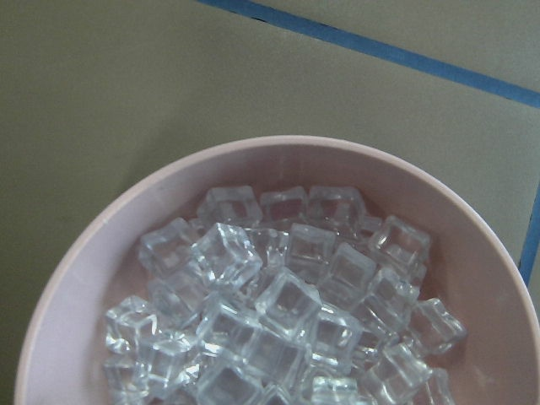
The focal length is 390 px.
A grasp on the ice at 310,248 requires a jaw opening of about 2 centimetres.
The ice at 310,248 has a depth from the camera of 19 centimetres.
